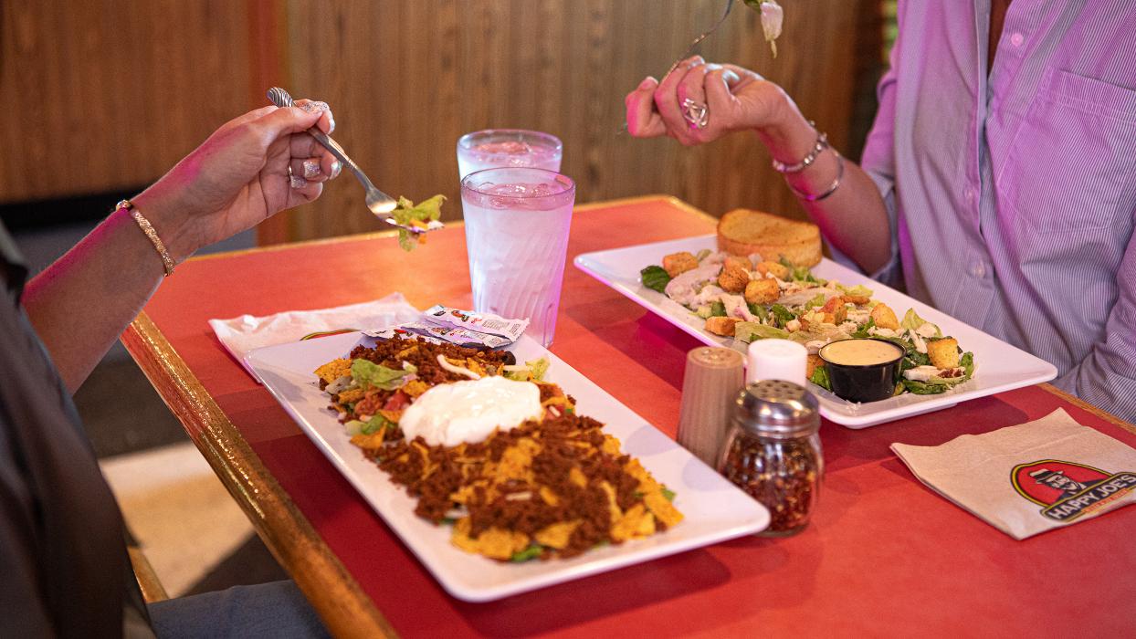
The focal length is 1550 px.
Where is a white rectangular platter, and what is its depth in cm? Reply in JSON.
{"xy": [483, 573], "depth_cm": 85.8}
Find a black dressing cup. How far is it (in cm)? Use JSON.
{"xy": [862, 368], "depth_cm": 104.1}
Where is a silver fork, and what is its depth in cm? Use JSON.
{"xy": [336, 150], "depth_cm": 109.1}
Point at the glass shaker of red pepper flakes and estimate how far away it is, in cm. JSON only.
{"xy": [776, 452], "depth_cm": 92.9}
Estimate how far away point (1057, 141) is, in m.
1.316
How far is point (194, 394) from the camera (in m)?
1.087
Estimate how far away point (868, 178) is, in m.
1.482
